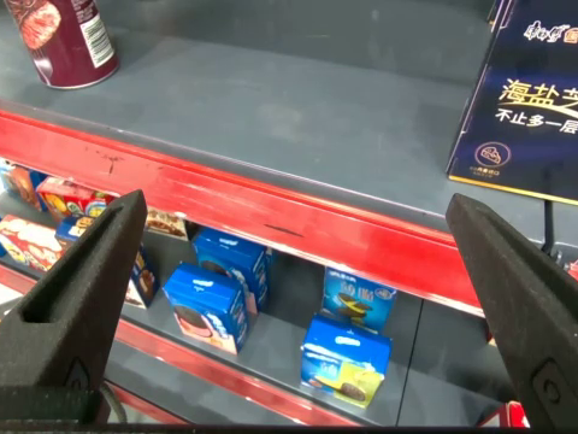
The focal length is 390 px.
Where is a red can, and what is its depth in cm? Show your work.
Location: (63, 42)
Edges: (27, 50), (101, 21)
Apparent size = √((101 − 27)² + (50 − 21)²) = 79 px
True size ≈ 6.1 cm
Depth = focal length × true size / apparent size = 390 × 6.1 / 79 = 30.1 cm
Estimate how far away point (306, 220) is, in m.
0.24
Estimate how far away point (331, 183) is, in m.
0.24
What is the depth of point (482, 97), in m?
0.20
